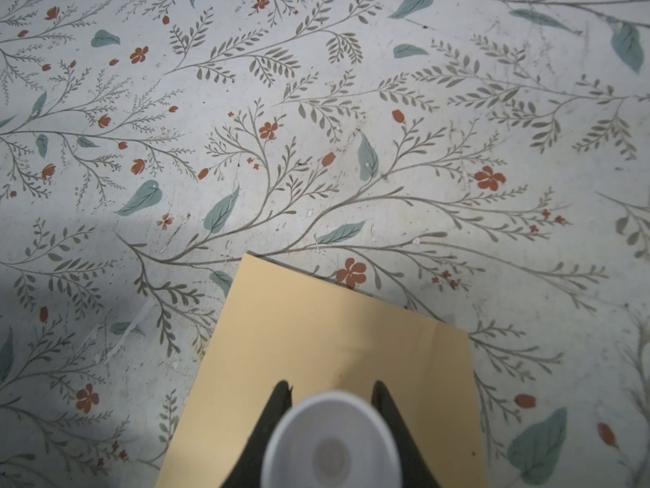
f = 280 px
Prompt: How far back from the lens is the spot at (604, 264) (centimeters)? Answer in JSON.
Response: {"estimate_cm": 13.0}

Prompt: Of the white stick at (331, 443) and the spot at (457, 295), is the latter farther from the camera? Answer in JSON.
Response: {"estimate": true}

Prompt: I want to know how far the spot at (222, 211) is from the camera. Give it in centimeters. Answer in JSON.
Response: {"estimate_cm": 17.7}

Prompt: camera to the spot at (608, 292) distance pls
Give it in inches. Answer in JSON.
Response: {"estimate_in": 5.0}

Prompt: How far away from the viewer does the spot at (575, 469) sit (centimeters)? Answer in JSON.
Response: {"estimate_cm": 11.4}

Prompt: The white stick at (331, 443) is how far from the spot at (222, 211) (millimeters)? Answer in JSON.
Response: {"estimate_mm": 141}

